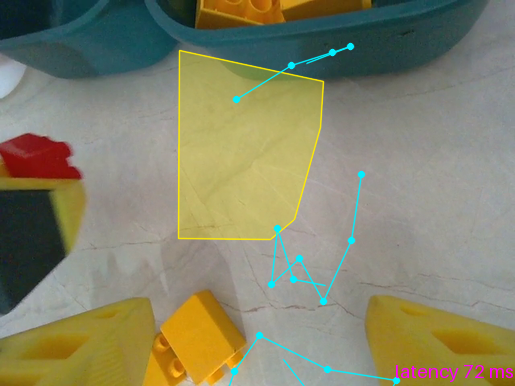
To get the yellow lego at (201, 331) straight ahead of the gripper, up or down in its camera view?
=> Down.
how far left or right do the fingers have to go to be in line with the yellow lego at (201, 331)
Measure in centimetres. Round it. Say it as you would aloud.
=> Left: three centimetres.
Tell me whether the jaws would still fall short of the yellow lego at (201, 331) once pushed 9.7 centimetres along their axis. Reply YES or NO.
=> NO.
